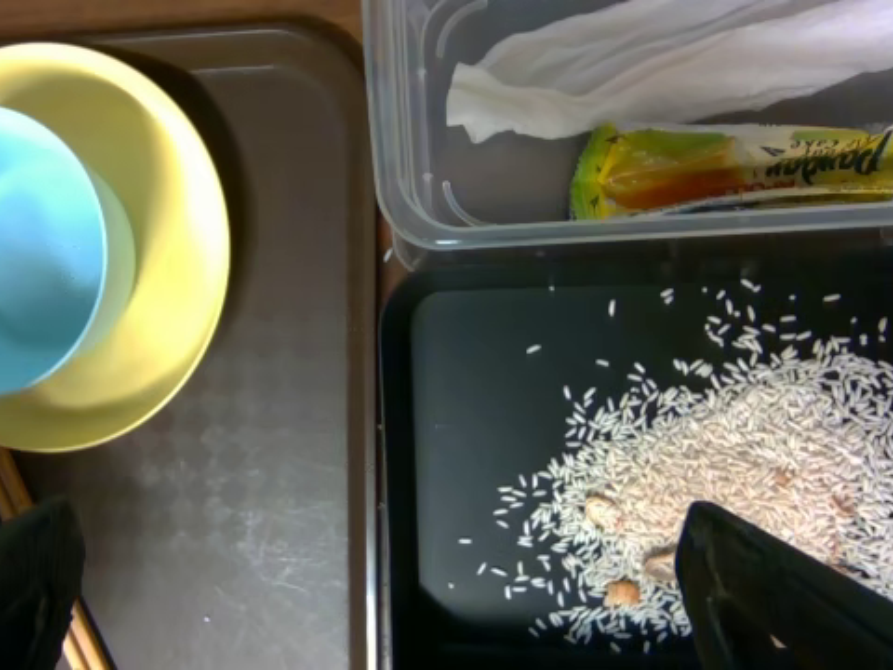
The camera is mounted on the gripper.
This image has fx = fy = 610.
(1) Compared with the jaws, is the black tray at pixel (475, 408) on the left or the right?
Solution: Right.
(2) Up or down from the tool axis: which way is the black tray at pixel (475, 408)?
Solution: Down.
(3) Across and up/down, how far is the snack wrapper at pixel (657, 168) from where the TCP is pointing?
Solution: 11.2 cm to the right; 3.1 cm up.
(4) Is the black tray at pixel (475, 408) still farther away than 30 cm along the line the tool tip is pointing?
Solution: No.
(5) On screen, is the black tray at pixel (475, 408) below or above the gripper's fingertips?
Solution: Above.
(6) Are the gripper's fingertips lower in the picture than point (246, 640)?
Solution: No.
